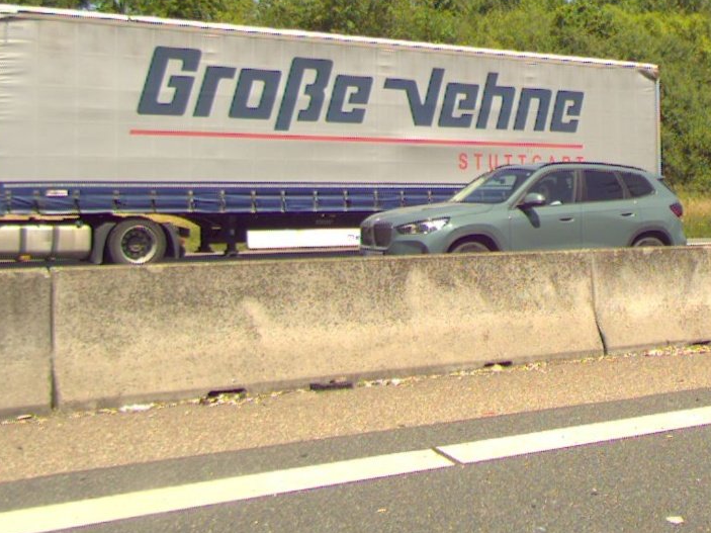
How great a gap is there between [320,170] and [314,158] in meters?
0.26

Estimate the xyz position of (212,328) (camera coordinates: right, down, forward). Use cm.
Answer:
(-89, 37, 666)

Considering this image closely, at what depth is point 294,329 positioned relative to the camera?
6884 millimetres

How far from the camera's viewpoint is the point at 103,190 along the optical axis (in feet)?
55.4

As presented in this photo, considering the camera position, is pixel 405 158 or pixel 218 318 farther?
pixel 405 158

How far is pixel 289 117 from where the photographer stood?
18135 mm

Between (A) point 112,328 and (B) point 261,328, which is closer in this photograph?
(A) point 112,328

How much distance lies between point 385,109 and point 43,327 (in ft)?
43.7

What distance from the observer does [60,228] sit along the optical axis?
16.7 metres

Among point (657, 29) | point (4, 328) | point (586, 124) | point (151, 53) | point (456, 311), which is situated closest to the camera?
point (4, 328)

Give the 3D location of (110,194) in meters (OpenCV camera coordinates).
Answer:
(-3.90, -1.16, 16.89)

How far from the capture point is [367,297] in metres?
7.10

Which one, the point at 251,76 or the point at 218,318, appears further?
the point at 251,76

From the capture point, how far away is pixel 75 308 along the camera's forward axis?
6347 mm

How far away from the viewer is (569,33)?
36631mm

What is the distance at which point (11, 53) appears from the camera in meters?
16.2

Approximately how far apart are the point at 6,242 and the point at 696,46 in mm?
31717

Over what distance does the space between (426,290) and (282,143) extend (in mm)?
11142

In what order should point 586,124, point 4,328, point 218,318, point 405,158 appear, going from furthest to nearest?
point 586,124 → point 405,158 → point 218,318 → point 4,328

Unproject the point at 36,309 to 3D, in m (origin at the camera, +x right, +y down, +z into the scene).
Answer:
(-1.85, 0.23, 6.26)

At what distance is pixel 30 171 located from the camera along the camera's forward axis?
16478 millimetres

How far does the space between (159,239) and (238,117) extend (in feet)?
7.86

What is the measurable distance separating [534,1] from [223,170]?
1039 inches
